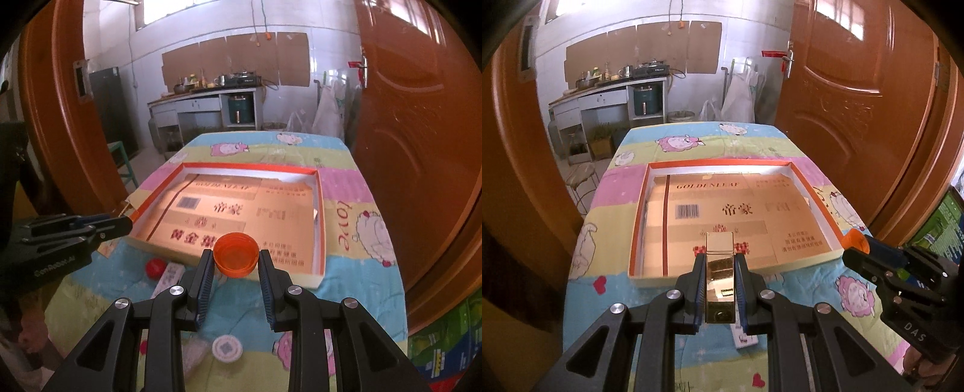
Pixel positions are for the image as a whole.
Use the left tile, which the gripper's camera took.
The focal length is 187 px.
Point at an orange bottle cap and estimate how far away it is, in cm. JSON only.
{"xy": [236, 255], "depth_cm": 12.1}
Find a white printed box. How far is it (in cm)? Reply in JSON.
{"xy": [170, 279], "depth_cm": 21.3}
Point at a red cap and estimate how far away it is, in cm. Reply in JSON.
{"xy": [156, 268], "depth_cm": 22.5}
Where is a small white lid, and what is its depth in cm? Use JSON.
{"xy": [226, 348], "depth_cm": 14.2}
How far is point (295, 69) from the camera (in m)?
1.538
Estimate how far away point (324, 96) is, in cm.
121.3
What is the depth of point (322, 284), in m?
0.194
